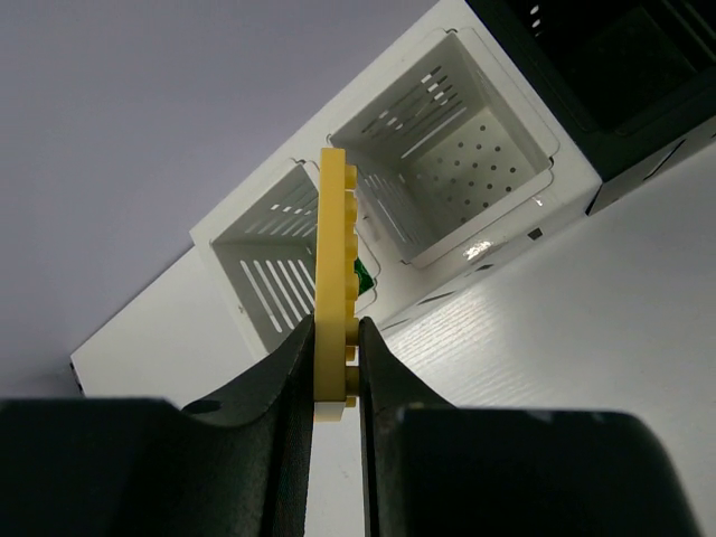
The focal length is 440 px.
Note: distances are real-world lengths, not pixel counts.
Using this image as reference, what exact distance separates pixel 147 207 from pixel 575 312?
325mm

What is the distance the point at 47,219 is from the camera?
0.299 metres

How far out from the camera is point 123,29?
0.210 metres

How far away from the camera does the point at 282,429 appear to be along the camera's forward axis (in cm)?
7.4

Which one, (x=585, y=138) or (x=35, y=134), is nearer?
(x=585, y=138)

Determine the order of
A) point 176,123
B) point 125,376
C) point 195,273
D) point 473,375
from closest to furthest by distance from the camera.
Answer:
point 176,123, point 473,375, point 195,273, point 125,376

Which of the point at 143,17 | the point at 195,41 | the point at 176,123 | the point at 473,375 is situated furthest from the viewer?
the point at 473,375

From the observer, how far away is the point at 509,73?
18.1 cm

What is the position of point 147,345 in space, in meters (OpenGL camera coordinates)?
(-0.224, -0.079, -0.466)

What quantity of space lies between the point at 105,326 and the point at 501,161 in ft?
1.495

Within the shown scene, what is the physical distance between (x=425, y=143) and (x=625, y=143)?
0.470 ft

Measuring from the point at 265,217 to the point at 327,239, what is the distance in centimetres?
12.4

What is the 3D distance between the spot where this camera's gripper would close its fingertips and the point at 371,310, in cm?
6.2

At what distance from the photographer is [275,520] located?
0.076m

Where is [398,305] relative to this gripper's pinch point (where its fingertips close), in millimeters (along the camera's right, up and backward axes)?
(26, 1, -56)

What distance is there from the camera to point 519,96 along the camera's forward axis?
0.587 ft

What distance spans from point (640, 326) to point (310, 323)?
0.238 m

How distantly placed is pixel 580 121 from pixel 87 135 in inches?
10.25

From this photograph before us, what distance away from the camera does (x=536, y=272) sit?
0.298 metres

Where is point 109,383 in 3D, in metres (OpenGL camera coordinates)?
(-0.282, -0.128, -0.495)

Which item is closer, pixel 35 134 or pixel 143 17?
pixel 143 17

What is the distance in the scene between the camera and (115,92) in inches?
9.37

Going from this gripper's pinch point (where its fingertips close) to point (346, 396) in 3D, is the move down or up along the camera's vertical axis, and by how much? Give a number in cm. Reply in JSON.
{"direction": "down", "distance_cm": 1.8}

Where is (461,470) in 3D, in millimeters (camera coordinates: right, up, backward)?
(8, -14, -31)

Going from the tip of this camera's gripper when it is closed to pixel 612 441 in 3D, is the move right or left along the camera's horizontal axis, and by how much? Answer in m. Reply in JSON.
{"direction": "right", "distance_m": 0.025}

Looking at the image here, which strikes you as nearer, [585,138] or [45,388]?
[585,138]

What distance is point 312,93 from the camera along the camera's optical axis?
0.322m
